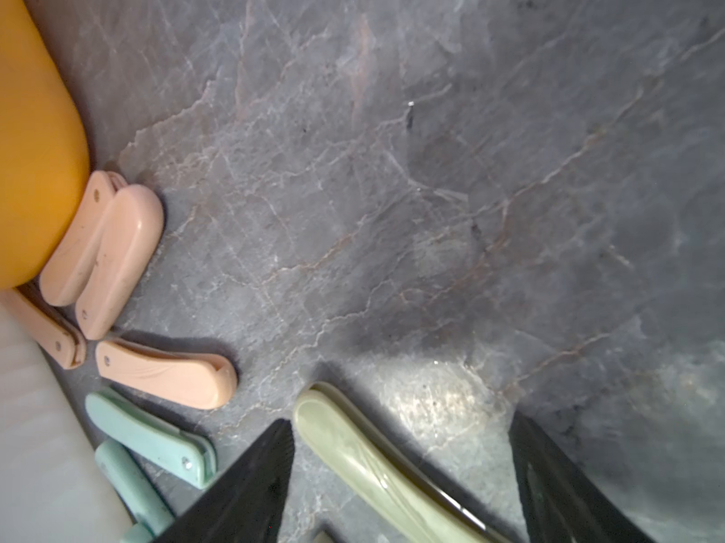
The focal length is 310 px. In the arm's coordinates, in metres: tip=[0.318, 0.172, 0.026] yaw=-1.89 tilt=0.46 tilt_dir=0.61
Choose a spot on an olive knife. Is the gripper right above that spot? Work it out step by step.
Olive knife: pixel (367, 469)
Going straight down, the gripper lands at: (413, 414)
Error right in the picture ≈ -0.014 m
Error up in the picture ≈ -0.021 m
Picture right, in the arm's axes = (cos(yaw), sin(yaw)) = (cos(-1.89), sin(-1.89)) = (-0.314, -0.949)
Picture up, in the arm's axes = (-sin(yaw), cos(yaw)) = (0.949, -0.314)
Move = error right * picture right + error up * picture up = -0.014 * (-0.314, -0.949) + (-0.021) * (0.949, -0.314) = (-0.016, 0.020) m
Goal = tip + move = (0.318, 0.172) + (-0.016, 0.020) = (0.302, 0.192) m
Length of the move = sqrt((-0.016)^2 + 0.020^2) = 0.026 m
Lined up (within 0.02 m)? 0.026 >= 0.02, so no
